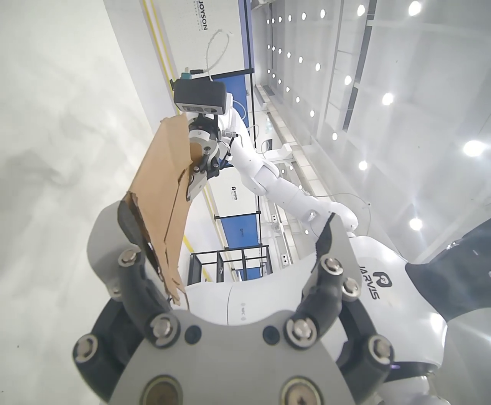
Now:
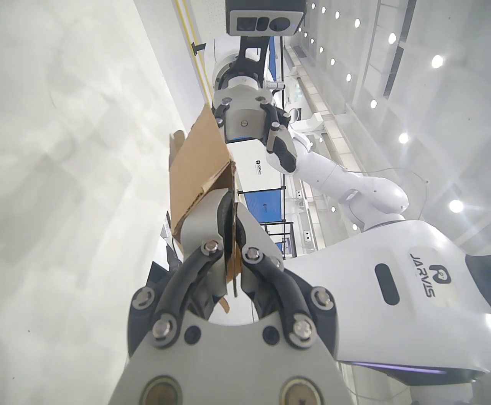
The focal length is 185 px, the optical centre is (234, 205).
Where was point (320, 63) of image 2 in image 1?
[287, 101]
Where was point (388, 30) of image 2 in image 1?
[344, 73]
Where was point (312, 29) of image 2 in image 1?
[279, 71]
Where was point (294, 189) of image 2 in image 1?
[269, 213]
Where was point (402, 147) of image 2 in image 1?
[362, 173]
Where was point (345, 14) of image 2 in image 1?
[307, 59]
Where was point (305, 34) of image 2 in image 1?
[273, 75]
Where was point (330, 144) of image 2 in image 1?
[300, 172]
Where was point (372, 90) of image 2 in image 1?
[333, 124]
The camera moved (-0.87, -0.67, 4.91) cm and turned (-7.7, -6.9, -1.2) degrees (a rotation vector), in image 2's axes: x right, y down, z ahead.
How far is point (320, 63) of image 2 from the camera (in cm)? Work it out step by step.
Match in image 1: (287, 101)
Lens distortion: too large to triangulate
Depth by eye: about 561.2 cm
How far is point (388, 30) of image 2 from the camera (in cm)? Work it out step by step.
Match in image 1: (344, 73)
Lens distortion: too large to triangulate
Depth by eye: about 332.8 cm
